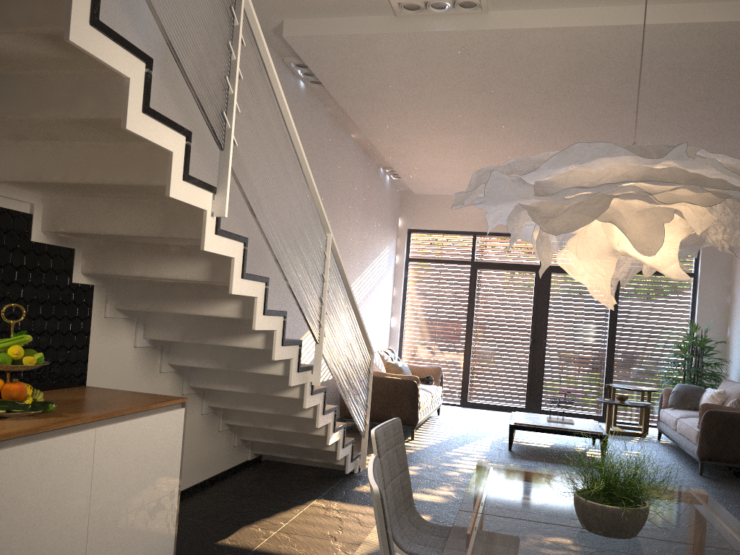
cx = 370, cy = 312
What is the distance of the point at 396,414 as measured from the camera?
732cm

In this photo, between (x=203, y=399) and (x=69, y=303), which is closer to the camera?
(x=69, y=303)

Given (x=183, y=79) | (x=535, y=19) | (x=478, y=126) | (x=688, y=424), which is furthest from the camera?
(x=688, y=424)

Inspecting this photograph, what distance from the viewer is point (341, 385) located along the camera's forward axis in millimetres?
4711

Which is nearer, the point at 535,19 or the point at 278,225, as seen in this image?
the point at 278,225

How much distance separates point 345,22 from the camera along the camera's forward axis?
185 inches

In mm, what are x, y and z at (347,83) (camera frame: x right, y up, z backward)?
(-202, 2038, -5690)

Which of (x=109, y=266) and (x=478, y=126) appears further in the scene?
(x=478, y=126)

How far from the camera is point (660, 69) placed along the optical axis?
193 inches

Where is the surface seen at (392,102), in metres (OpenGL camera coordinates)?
(0.22, 2.00, -6.11)

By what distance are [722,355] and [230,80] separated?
9.16 meters

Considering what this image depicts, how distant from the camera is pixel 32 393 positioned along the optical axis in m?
2.53

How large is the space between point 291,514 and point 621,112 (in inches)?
180

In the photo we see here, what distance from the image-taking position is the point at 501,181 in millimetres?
1940

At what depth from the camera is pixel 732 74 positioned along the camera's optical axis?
4.88m

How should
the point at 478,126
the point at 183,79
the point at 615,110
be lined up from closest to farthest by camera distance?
1. the point at 183,79
2. the point at 615,110
3. the point at 478,126

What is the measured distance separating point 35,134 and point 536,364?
8.89 m

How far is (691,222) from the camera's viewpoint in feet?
6.29

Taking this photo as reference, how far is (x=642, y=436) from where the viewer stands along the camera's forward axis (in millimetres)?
8868

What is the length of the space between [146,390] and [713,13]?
170 inches

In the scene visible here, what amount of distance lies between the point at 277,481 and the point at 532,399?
20.4 feet

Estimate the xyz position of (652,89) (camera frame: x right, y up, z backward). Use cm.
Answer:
(234, 185, -530)

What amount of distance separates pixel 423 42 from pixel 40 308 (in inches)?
129
